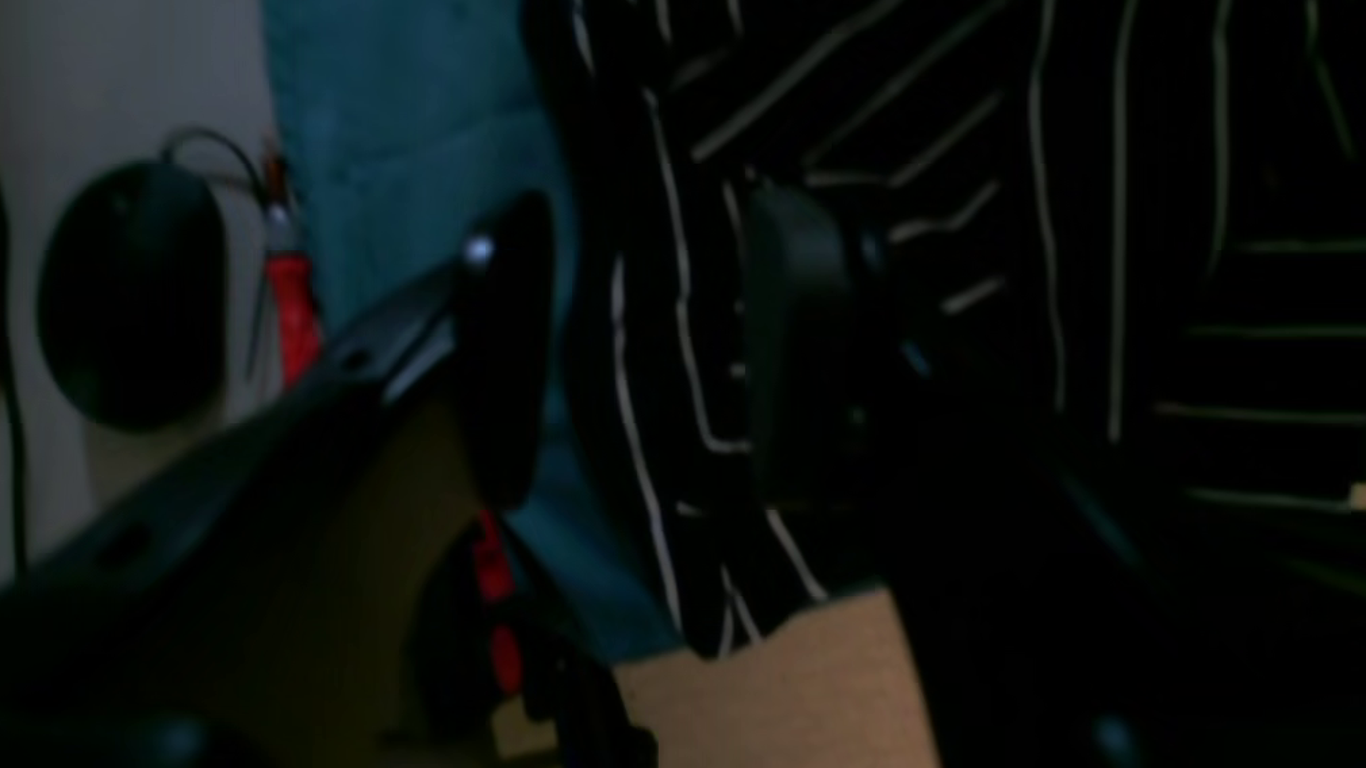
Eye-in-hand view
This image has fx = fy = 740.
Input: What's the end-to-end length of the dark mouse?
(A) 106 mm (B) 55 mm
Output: A
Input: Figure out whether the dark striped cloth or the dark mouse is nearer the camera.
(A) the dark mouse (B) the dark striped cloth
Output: B
